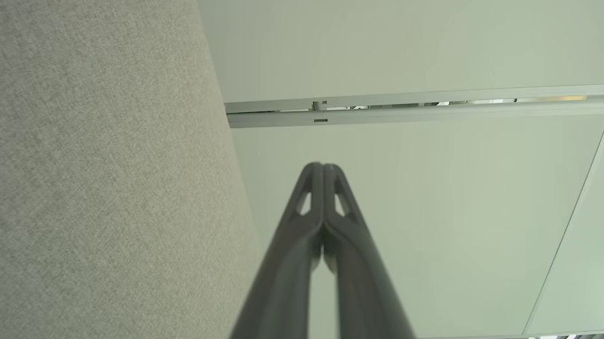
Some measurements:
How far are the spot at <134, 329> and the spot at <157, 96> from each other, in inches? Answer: 6.9 inches
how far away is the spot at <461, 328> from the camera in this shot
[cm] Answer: 124.1 centimeters
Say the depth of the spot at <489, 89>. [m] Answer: 0.757 meters
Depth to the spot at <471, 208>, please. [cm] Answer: 94.7 centimeters
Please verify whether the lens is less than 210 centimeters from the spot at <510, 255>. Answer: yes
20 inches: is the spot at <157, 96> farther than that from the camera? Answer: no
